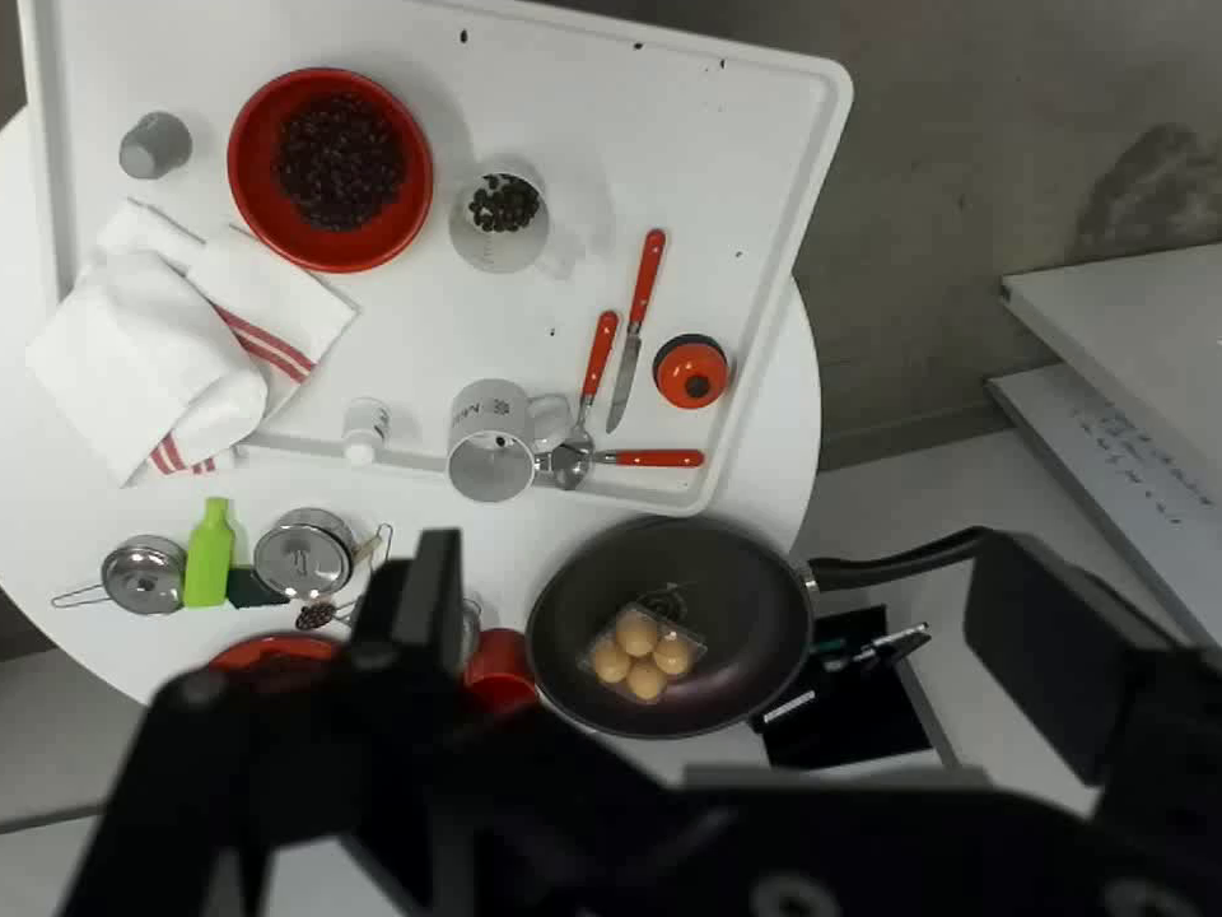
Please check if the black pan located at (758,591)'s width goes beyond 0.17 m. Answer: Yes
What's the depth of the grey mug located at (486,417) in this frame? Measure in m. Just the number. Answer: 0.851
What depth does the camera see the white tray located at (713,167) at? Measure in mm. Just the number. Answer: 798
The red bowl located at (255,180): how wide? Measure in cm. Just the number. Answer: 16.2
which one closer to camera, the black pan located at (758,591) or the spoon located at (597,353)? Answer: spoon
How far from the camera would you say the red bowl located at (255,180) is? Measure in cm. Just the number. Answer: 76.2
